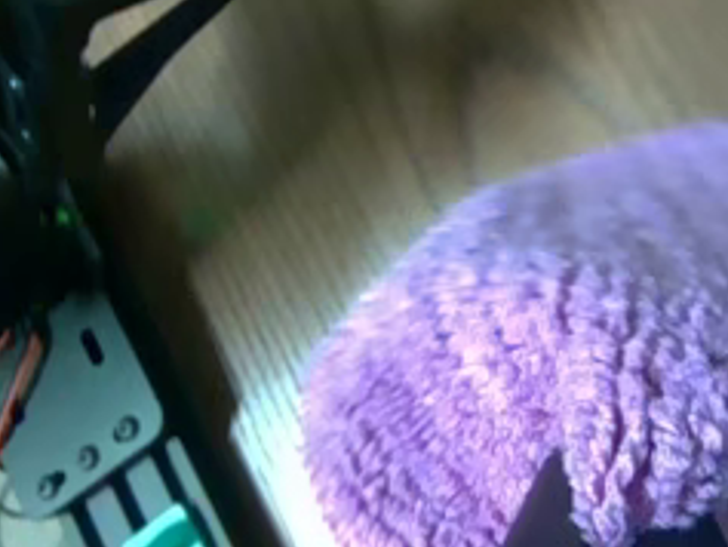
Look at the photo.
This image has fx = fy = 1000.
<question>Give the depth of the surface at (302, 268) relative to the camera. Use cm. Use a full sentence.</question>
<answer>From the viewpoint of this photo, the surface at (302, 268) is 41.2 cm away.</answer>
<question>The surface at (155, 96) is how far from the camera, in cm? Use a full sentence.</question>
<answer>The range from the camera to the surface at (155, 96) is 45.0 cm.</answer>
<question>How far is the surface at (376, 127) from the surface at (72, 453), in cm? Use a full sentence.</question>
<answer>The vector from the surface at (376, 127) to the surface at (72, 453) has a length of 16.4 cm.</answer>
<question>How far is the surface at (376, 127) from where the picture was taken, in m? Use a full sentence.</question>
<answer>Seen from the camera, the surface at (376, 127) lies at a depth of 0.402 m.</answer>
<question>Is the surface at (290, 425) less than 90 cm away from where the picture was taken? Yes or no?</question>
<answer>Yes.</answer>
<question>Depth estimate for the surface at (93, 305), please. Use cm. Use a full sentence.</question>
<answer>The surface at (93, 305) has a depth from the camera of 41.4 cm.</answer>
